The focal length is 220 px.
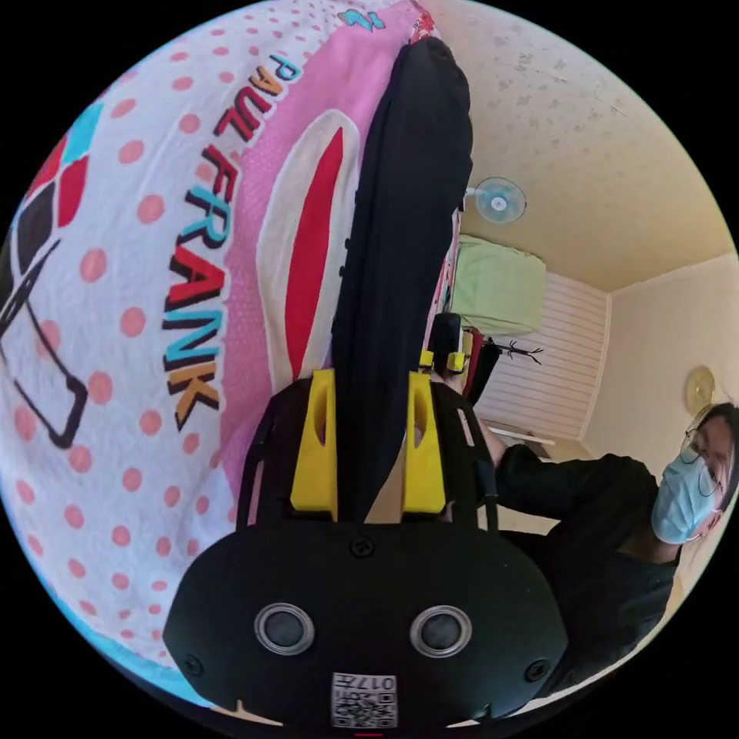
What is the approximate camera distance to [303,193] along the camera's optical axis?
0.308 ft

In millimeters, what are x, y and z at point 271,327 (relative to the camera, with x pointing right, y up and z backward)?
(-50, 22, -104)

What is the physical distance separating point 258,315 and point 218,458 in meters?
0.069

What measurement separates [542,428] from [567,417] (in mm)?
445

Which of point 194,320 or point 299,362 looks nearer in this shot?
point 194,320

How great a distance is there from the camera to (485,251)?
2.100m

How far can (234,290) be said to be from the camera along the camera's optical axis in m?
0.077

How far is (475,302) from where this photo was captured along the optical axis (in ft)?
7.454

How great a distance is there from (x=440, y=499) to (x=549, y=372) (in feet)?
11.182

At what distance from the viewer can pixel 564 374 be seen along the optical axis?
2323 millimetres

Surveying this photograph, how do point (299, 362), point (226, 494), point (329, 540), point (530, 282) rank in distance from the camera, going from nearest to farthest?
point (329, 540), point (226, 494), point (299, 362), point (530, 282)

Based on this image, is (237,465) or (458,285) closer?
(237,465)

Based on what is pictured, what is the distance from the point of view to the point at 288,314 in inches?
4.49

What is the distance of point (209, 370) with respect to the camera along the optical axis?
7.3 centimetres

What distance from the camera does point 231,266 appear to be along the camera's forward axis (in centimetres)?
7.2

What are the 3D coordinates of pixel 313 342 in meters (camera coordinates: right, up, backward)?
(-0.038, 0.018, -0.143)

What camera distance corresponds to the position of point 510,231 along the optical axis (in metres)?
1.759

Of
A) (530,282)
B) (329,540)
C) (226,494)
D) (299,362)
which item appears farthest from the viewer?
(530,282)

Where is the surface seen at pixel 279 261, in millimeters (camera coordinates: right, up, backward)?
(-46, 55, -98)

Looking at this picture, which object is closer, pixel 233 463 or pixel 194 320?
pixel 194 320

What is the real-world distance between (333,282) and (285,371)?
0.233ft
